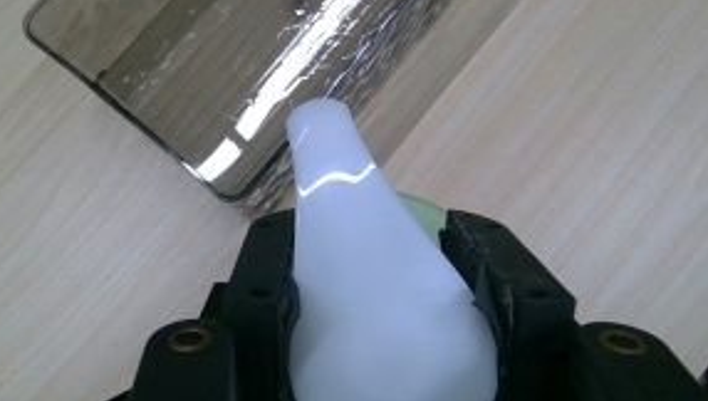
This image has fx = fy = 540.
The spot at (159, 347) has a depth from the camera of 6.7 centimetres.
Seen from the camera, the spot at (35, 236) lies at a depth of 33.2 centimetres.
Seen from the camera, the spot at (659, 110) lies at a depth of 34.7 centimetres.
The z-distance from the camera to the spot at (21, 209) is 33.6 centimetres.
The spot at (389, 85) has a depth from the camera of 35.1 centimetres.
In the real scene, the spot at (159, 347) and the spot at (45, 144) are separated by 33.5 centimetres, point to point.
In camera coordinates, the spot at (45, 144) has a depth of 34.5 centimetres.
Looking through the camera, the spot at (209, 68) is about 35.2 centimetres away.
